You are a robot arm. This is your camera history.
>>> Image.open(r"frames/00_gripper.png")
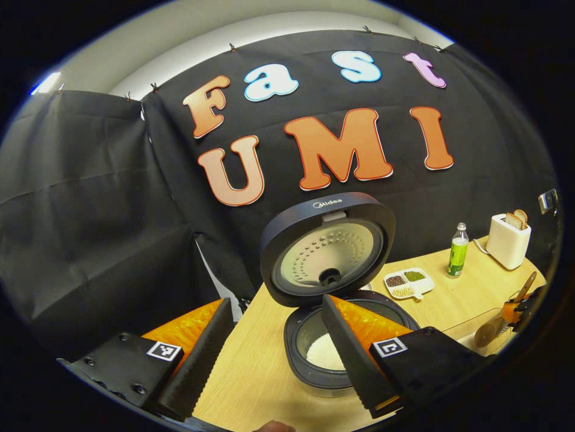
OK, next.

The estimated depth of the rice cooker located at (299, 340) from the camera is 28.5 centimeters.
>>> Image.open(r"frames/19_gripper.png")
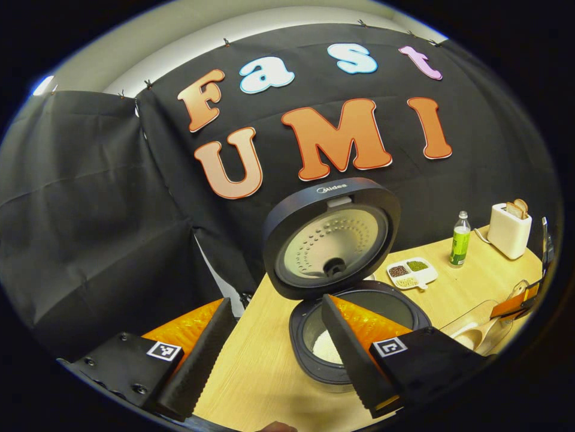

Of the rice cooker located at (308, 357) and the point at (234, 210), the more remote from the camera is the point at (234, 210).
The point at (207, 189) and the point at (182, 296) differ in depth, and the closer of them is the point at (182, 296).
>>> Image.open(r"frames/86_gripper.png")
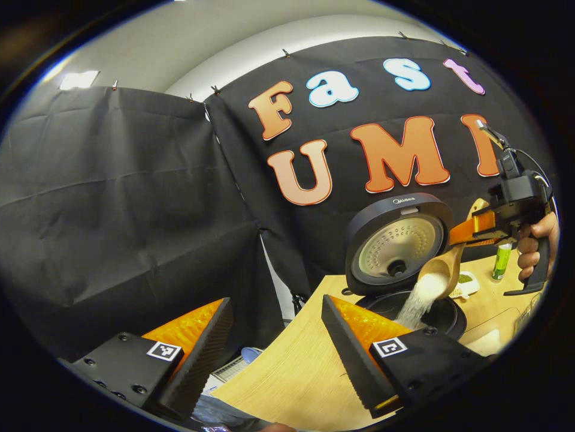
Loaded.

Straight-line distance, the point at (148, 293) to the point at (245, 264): 56.9 centimeters.
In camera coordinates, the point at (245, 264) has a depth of 97.6 centimeters.
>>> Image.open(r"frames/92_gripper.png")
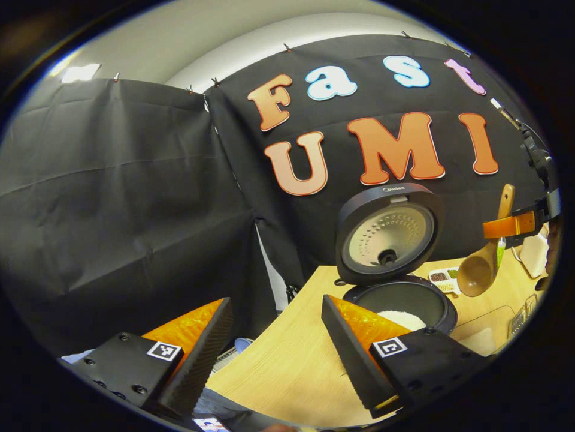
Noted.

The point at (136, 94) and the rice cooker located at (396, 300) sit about 132.9 centimeters from each other.
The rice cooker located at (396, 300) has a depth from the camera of 37.3 centimeters.
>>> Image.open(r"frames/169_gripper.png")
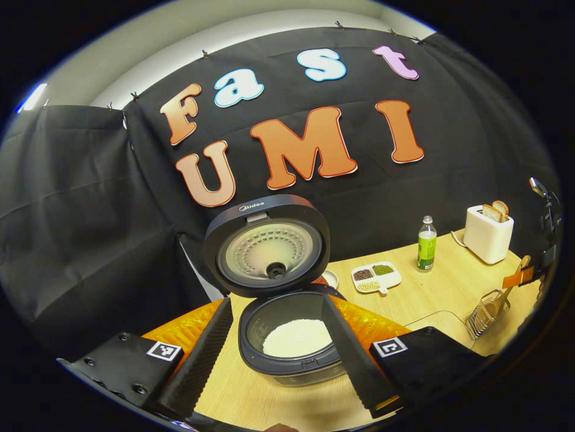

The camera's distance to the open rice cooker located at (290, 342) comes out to 34.5 centimeters.
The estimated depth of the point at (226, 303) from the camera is 12.9 centimeters.
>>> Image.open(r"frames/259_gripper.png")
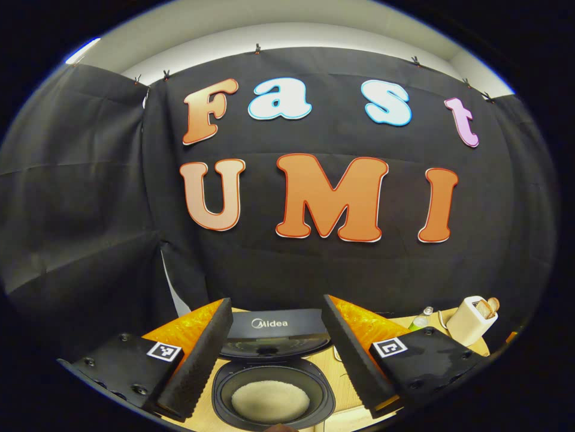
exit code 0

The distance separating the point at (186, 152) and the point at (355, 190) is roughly 69.5 centimeters.
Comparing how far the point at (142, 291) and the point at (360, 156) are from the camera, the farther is the point at (142, 291).
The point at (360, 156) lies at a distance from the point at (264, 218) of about 40.0 centimeters.
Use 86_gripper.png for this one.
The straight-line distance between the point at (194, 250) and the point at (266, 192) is 53.3 centimeters.
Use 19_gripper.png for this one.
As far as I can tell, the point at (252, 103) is 64.9 centimeters from the camera.
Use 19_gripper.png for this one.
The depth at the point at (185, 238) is 88.9 centimeters.
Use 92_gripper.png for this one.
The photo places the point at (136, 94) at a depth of 51.2 centimeters.
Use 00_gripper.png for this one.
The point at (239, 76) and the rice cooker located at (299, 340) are 109.1 centimeters apart.
